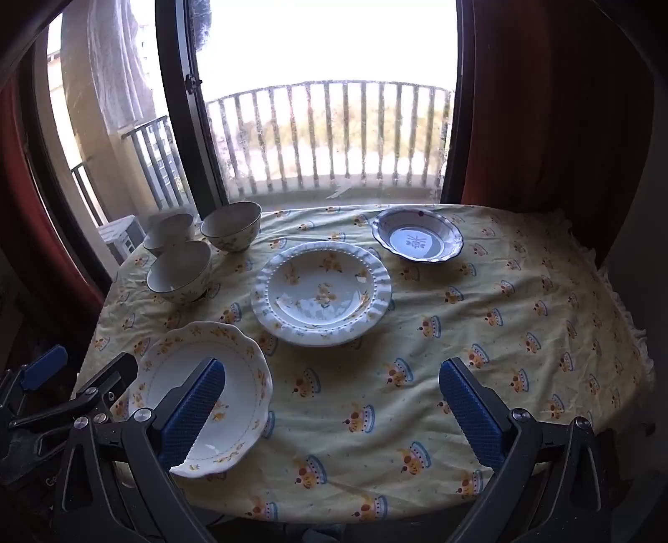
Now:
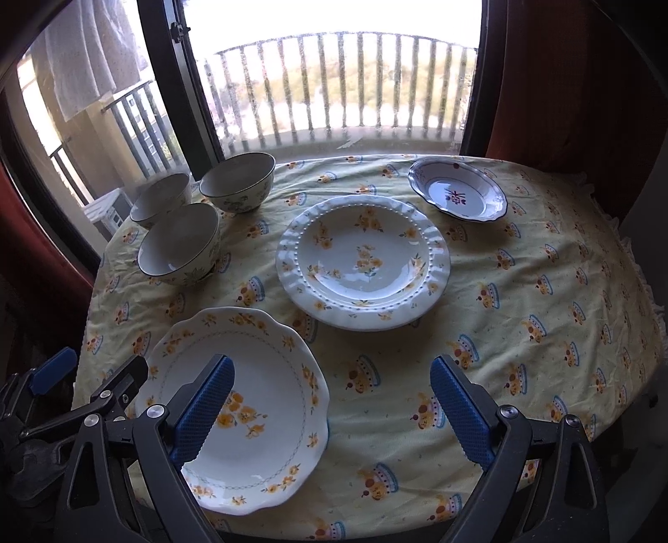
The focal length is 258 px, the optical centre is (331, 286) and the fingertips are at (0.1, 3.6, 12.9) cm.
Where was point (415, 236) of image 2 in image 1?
[366, 275]
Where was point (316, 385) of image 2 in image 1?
[265, 383]
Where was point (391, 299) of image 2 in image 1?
[335, 325]
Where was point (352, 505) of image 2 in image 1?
[286, 489]
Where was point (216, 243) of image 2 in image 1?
[208, 273]
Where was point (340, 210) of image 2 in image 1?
[308, 253]
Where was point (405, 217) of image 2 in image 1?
[360, 260]
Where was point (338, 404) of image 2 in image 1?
[284, 404]
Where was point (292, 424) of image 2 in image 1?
[245, 413]
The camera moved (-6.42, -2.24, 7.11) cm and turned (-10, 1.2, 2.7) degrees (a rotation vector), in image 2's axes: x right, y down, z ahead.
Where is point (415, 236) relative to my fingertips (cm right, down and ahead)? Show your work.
Same point in image 1: (366, 275)
Lens distortion: too large to triangulate
Estimated depth ≈ 31.3 cm
Right of the camera ≈ 10.7 cm
Down from the camera ≈ -6.4 cm
Offset = (right, down, depth) - fingertips = (10.7, -6.4, 31.3) - (0.1, 3.6, 12.9) = (10.6, -10.0, 18.4) cm
If I closed now, would that point be between the fingertips? no
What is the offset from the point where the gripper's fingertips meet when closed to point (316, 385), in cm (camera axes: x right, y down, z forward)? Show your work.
Same point in image 1: (265, 383)
Lens distortion: too large to triangulate
Estimated depth ≈ 21.4 cm
Right of the camera ≈ -1.3 cm
Down from the camera ≈ 8.7 cm
Offset = (right, down, depth) - fingertips = (-1.3, 8.7, 21.4) - (0.1, 3.6, 12.9) = (-1.4, 5.1, 8.5) cm
If I closed now, would that point be between the fingertips? no
